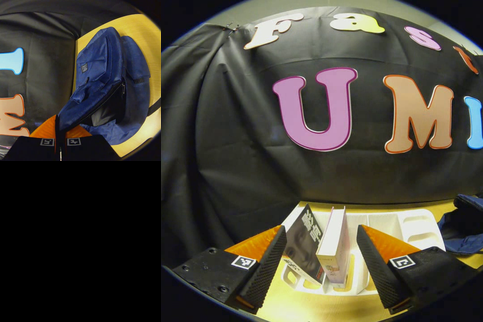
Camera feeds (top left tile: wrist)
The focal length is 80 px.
<question>At what distance from the camera does the surface at (x=79, y=65) appear?
1: 15.6 cm
2: 24.6 cm
3: 38.8 cm
4: 9.9 cm</question>
<answer>3: 38.8 cm</answer>
<question>At what distance from the camera does the surface at (x=12, y=63) appear?
1: 50.4 cm
2: 32.5 cm
3: 78.2 cm
4: 21.0 cm</question>
<answer>2: 32.5 cm</answer>
<question>At what distance from the camera does the surface at (x=1, y=54) appear?
1: 27.9 cm
2: 51.2 cm
3: 94.2 cm
4: 15.2 cm</question>
<answer>1: 27.9 cm</answer>
<question>At what distance from the camera does the surface at (x=2, y=124) appear?
1: 25.0 cm
2: 53.9 cm
3: 11.6 cm</question>
<answer>1: 25.0 cm</answer>
<question>At what distance from the camera does the surface at (x=17, y=125) appear?
1: 50.7 cm
2: 81.6 cm
3: 31.5 cm</question>
<answer>3: 31.5 cm</answer>
